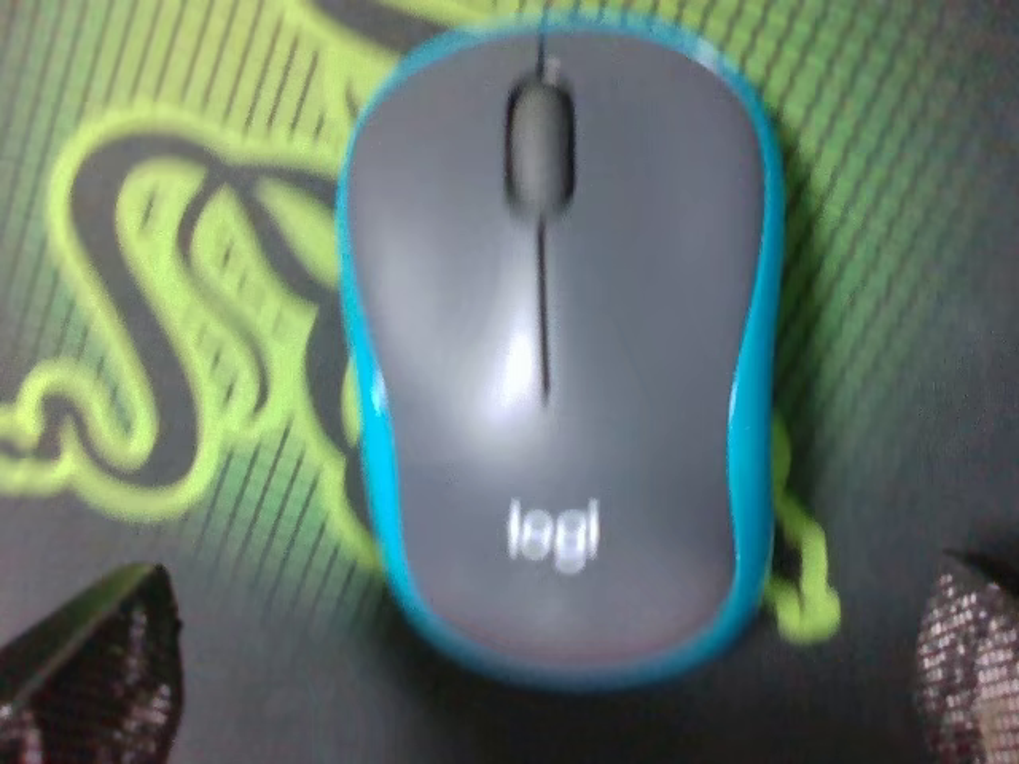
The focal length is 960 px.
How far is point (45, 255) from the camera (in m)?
0.157
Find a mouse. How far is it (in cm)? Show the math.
Pixel: (561, 183)
Edges: (351, 352), (773, 352)
Size in pixels = 773 - 351 = 422 px
Actual size ≈ 5.6 cm
Distance = focal length · actual size / size in pixels = 960 · 5.6 / 422 = 12.7 cm
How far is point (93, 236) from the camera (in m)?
0.155
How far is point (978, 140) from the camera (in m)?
0.137
